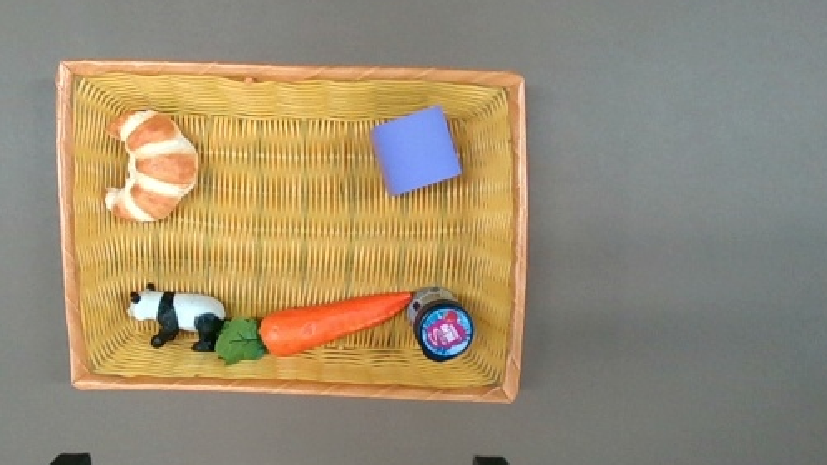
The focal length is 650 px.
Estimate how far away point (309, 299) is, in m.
0.616
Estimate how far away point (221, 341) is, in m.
0.585
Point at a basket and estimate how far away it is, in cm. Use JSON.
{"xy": [289, 220], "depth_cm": 61.1}
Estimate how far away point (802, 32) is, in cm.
59.4
